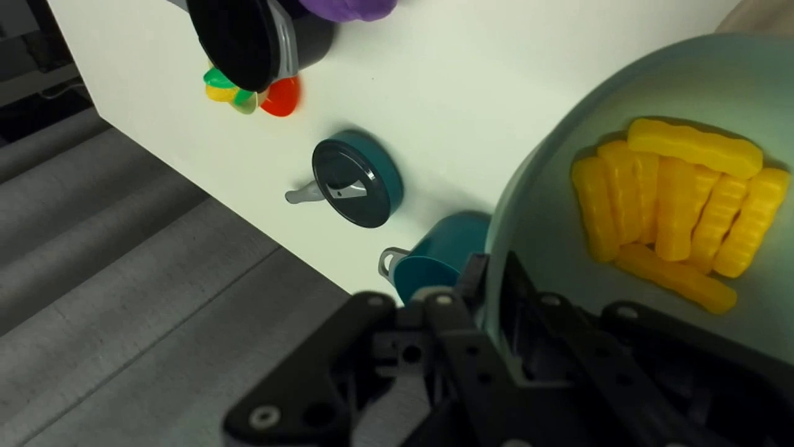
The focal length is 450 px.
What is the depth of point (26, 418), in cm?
74.8
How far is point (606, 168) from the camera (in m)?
0.19
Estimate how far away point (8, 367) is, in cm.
78.3
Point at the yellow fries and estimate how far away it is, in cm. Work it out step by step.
Location: (673, 208)
Edges: (581, 159), (762, 240)
Size in pixels = √((762 - 581)² + (240 - 159)²) = 198 px
Physical size ≈ 7.9 cm
Depth = focal length × physical size / size in pixels = 450 × 7.9 / 198 = 18.0 cm
